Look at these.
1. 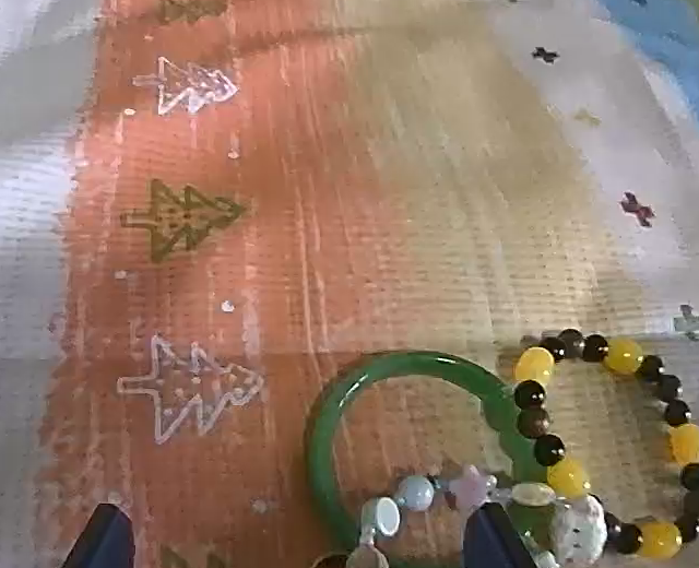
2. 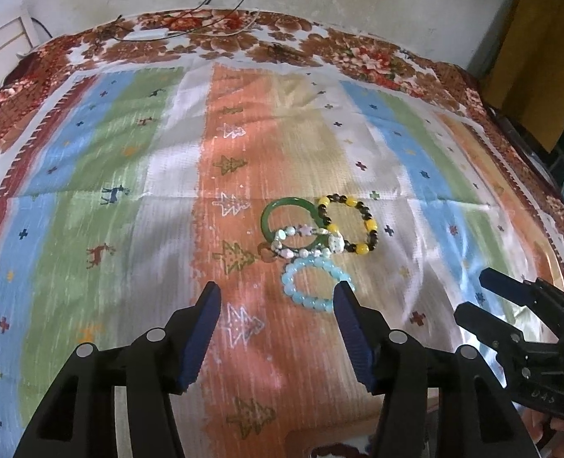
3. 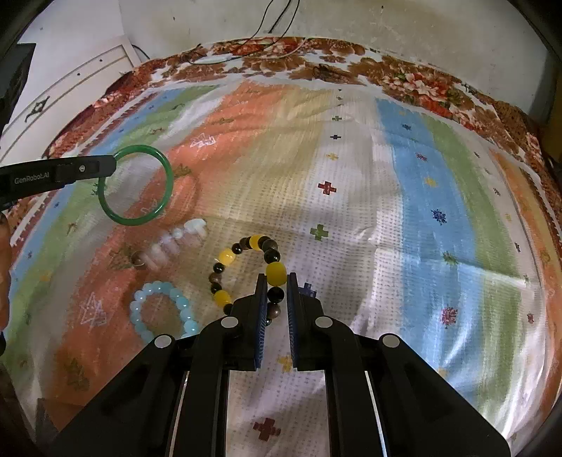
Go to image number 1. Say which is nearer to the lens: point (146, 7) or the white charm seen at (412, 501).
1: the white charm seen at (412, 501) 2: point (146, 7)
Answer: 1
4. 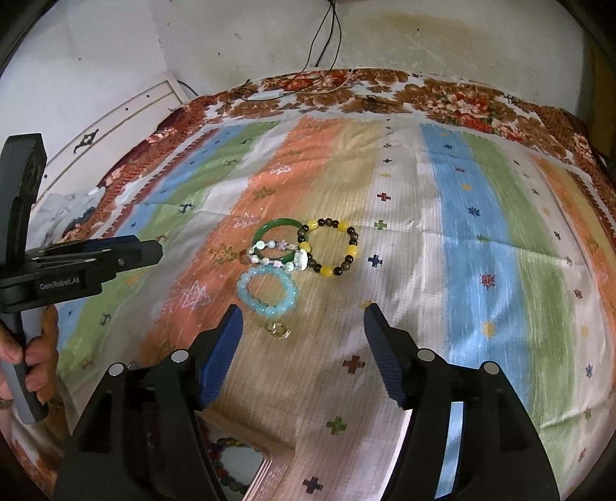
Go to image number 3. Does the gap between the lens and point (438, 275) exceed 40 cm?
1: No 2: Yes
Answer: 1
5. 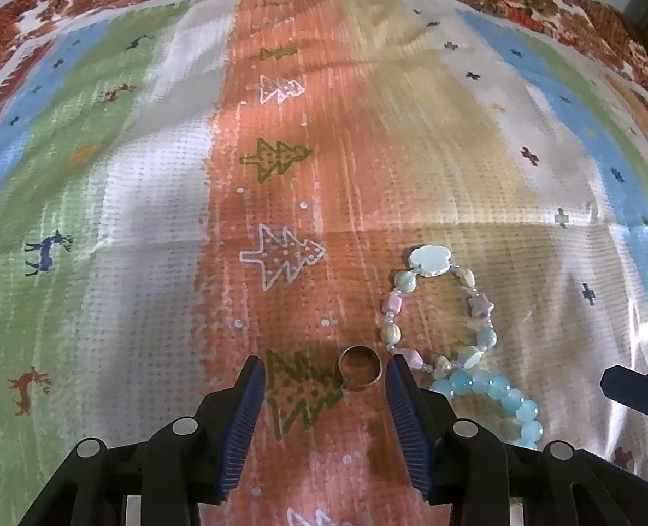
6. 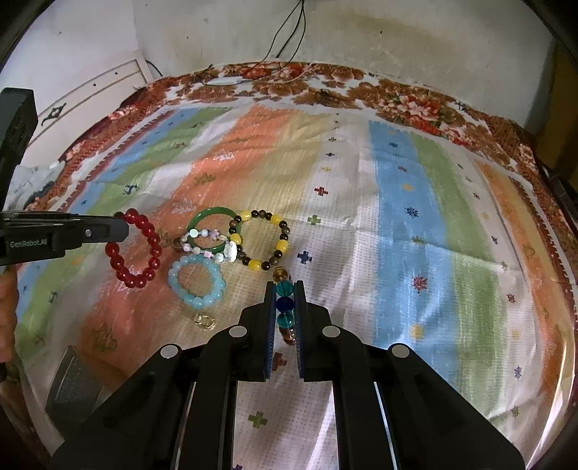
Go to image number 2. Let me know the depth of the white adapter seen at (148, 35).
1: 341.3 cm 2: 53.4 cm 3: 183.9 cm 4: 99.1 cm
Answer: 2
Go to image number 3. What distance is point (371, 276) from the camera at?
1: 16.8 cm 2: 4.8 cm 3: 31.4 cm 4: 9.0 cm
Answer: 1
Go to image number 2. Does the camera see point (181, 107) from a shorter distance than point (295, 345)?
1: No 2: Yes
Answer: 1
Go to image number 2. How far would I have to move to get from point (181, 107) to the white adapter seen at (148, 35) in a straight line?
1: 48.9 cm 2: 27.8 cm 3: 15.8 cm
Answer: 1
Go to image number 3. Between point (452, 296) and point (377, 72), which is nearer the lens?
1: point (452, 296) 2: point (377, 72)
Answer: 1
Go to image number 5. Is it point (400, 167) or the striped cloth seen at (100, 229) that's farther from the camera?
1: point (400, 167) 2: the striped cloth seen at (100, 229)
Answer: 1
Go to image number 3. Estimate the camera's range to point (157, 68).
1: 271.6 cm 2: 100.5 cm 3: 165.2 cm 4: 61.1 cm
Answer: 4
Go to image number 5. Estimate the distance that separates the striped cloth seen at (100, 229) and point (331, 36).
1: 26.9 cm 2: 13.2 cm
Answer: 1
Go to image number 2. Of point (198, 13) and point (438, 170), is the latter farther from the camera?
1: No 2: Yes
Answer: 1
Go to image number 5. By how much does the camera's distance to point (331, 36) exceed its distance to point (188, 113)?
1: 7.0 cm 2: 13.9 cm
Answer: 1
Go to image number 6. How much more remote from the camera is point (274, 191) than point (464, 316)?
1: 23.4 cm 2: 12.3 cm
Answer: 2
